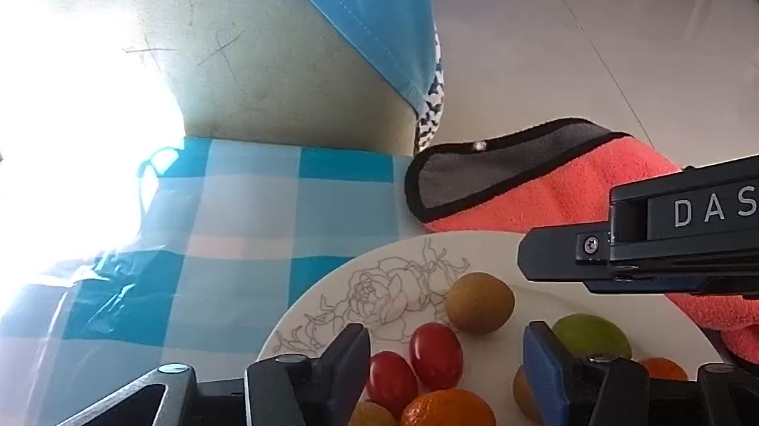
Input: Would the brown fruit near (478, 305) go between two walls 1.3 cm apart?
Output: No.
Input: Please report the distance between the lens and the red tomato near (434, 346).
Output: About 20.7 cm.
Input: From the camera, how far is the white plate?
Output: About 23.9 cm.
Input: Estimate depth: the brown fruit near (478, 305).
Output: About 22.4 cm.
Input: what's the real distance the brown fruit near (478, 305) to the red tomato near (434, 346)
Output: About 2.8 cm.
